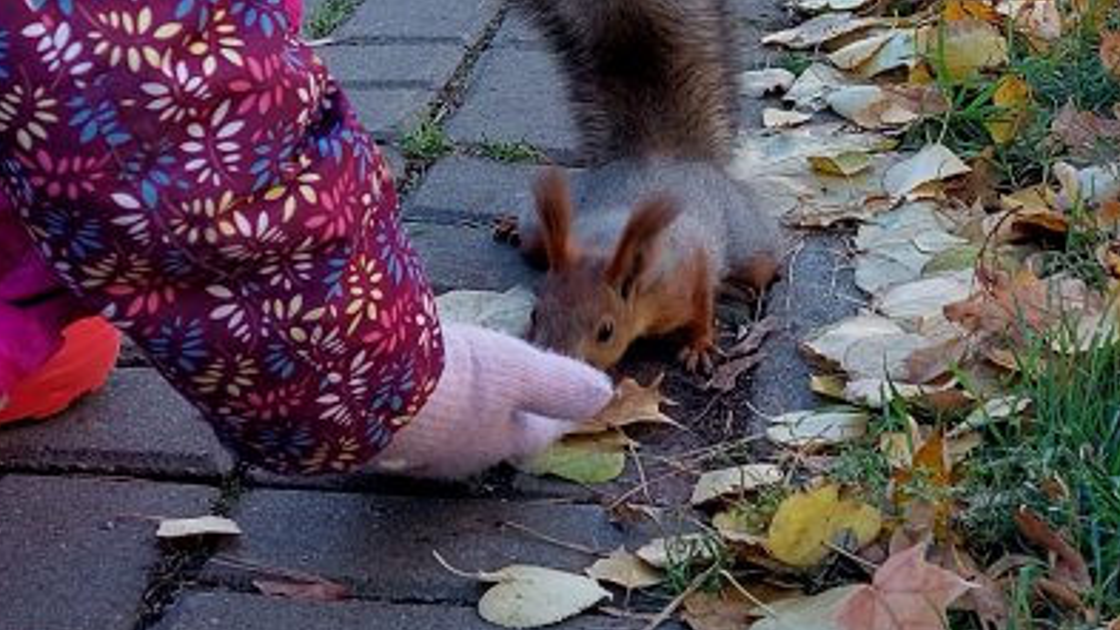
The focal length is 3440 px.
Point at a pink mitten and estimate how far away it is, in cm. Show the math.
Pixel: (491, 406)
Opposite edges: (371, 463), (599, 372)
Size in pixels = √((599 - 371)² + (463 - 372)²) = 245 px
Physical size ≈ 8.5 cm
Distance from the camera = focal length · physical size / size in pixels = 3440 · 8.5 / 245 = 119.3 cm
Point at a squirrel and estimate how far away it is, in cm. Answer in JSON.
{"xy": [622, 89], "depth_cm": 140.2}
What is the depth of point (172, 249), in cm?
102.3
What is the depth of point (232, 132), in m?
1.023
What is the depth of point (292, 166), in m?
1.041
